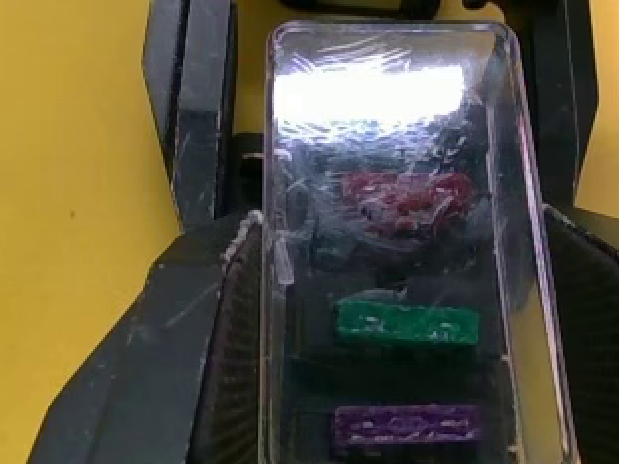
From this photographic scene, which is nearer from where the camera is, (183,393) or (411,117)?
(183,393)

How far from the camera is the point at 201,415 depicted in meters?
0.06

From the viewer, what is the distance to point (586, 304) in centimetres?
8.6

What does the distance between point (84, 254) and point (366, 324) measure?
2.36 inches

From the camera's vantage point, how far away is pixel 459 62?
4.71 inches

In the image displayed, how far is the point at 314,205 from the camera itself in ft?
0.37

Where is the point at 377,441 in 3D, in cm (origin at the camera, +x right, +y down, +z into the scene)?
(0.9, 2.7, 10.1)

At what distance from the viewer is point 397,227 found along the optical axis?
112mm

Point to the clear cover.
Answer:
[393,96]

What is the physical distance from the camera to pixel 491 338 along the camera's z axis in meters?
0.11

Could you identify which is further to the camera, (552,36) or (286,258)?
(552,36)

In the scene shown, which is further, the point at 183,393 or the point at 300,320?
the point at 300,320

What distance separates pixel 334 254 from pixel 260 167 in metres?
0.03

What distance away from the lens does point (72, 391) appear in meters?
0.07

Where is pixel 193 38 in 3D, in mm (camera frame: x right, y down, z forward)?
(-20, -34, 134)

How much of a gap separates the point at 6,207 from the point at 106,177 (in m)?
0.02

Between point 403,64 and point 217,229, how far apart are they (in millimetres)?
41

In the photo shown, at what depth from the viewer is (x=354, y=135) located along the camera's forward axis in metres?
0.12
